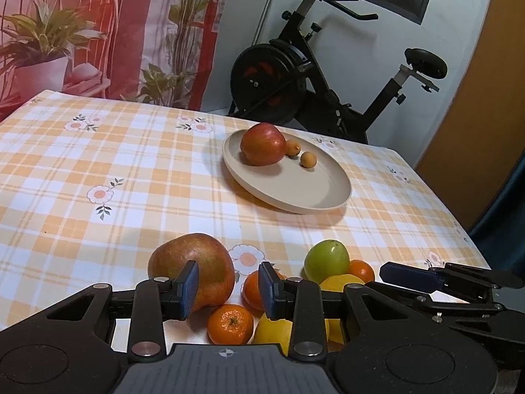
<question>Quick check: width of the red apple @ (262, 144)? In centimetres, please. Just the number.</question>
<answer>6.3</answer>
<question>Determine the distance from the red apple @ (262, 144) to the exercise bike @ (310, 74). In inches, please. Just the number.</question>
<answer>42.8</answer>
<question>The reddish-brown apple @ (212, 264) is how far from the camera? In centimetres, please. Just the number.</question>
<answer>19.3</answer>
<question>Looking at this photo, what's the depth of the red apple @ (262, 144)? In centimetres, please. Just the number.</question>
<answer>36.5</answer>
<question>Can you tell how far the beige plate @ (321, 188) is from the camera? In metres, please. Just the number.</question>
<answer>0.397</answer>
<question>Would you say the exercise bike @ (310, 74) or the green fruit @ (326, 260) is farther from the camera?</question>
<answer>exercise bike</answer>
